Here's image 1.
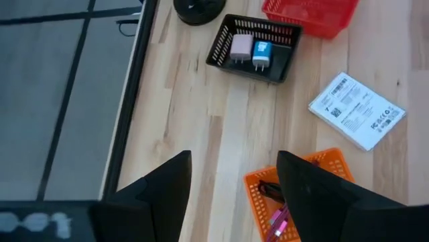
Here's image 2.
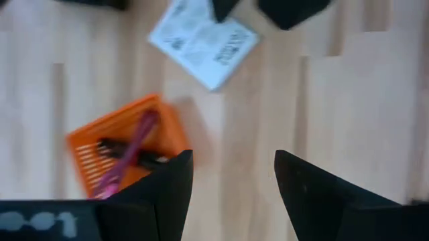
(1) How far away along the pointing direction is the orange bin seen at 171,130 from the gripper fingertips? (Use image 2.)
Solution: About 0.136 metres.
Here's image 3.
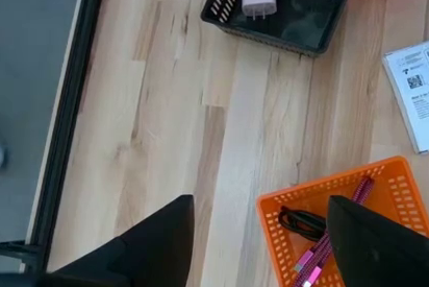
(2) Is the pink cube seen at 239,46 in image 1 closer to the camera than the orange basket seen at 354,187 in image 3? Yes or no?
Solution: No.
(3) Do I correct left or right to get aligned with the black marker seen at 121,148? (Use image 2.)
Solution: Left.
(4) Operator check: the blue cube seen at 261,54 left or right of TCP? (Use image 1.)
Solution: Right.
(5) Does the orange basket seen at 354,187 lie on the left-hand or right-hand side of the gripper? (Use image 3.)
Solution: Right.
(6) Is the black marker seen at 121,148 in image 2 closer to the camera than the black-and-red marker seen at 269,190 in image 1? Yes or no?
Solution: Yes.
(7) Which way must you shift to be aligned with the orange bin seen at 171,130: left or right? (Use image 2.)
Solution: Left.
